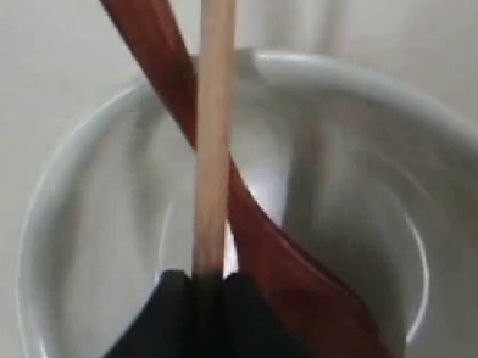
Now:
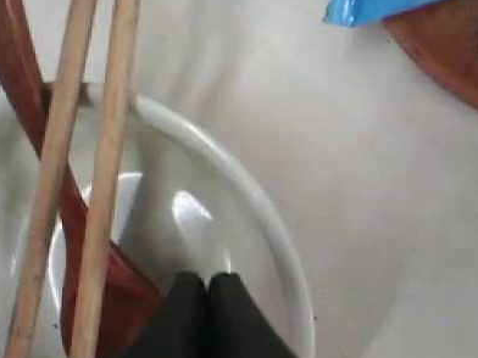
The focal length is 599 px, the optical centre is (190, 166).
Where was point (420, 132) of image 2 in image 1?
out of view
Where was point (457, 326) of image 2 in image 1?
out of view
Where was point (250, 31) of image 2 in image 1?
out of view
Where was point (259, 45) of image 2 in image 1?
out of view
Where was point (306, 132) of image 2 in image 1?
[468, 56]
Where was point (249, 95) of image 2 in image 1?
[385, 30]
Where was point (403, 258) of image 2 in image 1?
out of view
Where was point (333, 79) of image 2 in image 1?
out of view
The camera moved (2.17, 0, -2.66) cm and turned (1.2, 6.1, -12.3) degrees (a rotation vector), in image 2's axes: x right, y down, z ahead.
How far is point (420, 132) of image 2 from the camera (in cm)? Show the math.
Same point in image 1: out of view, so can't triangulate
Depth ~ 18.0 cm
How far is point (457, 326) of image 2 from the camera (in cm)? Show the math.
Same point in image 1: out of view, so can't triangulate
Depth ~ 18.3 cm
